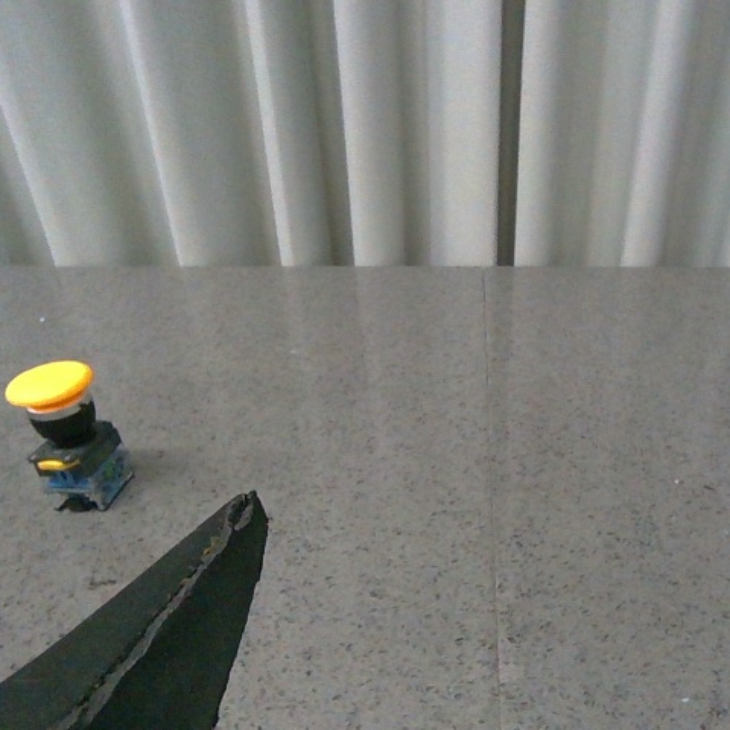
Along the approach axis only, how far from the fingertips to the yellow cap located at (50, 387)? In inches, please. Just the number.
7.0
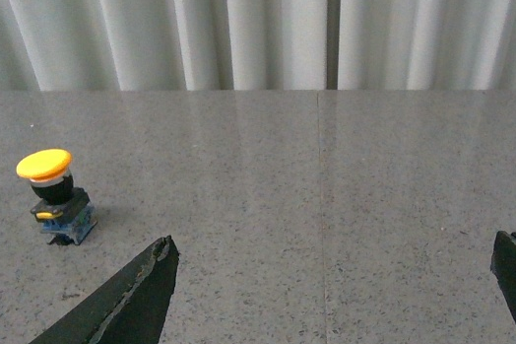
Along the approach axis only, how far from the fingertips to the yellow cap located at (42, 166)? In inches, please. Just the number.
7.2
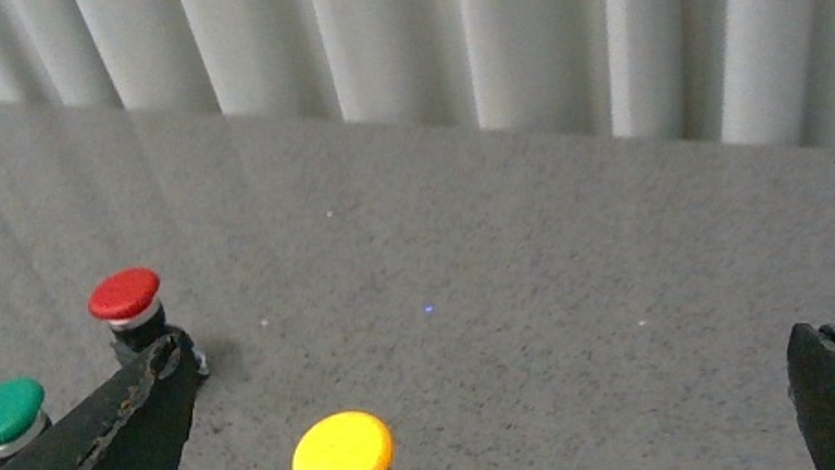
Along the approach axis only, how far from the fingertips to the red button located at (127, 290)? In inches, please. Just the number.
9.3
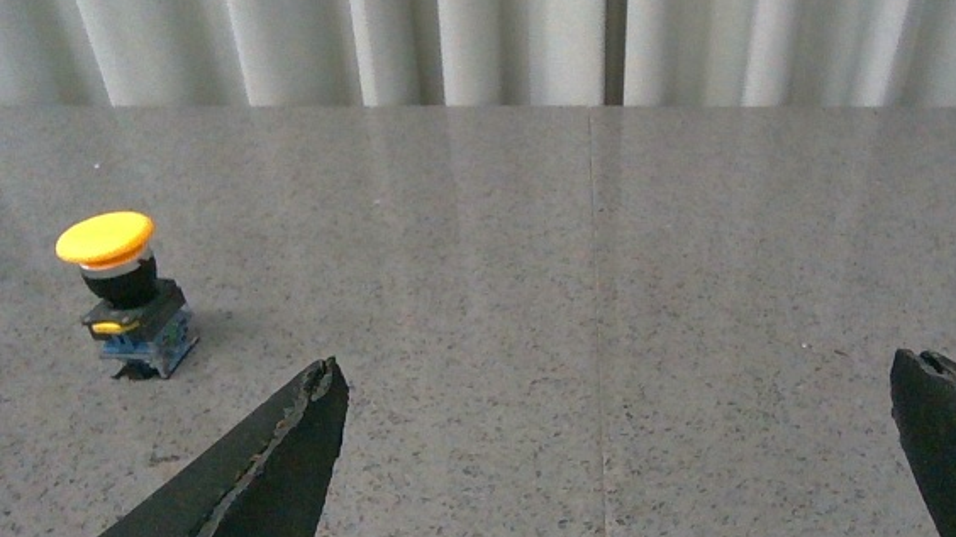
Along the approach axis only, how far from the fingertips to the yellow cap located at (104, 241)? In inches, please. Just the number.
7.0
